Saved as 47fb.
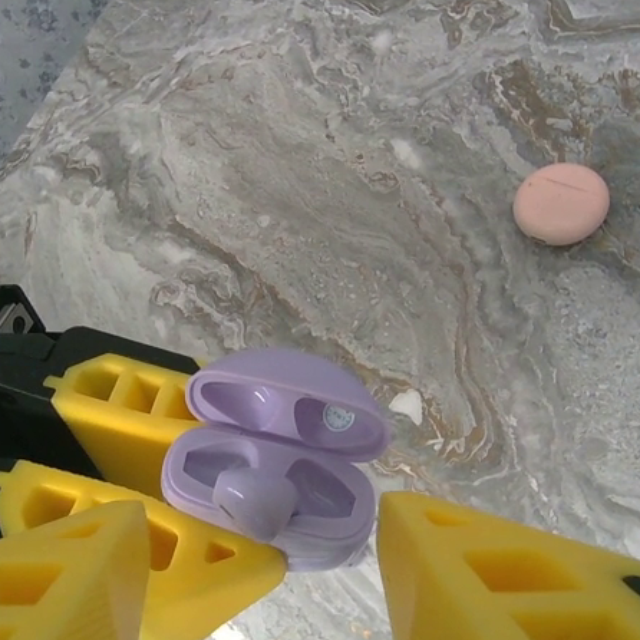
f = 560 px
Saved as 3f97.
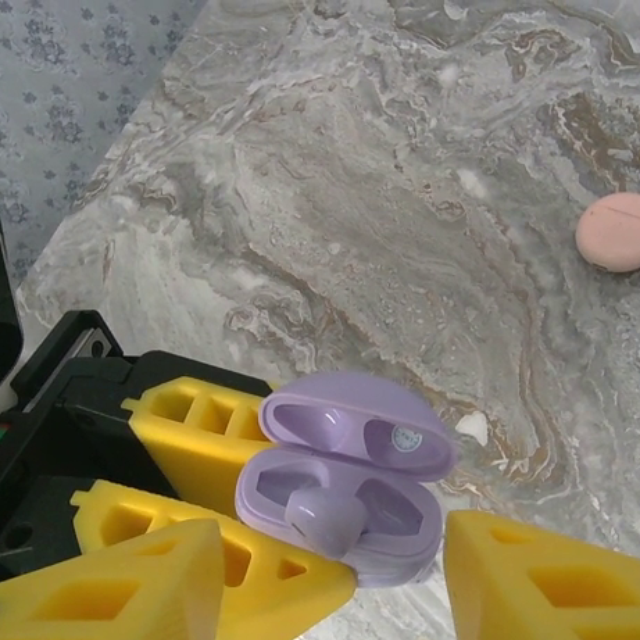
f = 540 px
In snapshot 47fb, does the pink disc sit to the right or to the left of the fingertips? Right.
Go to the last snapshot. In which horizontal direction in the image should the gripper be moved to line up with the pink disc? Right.
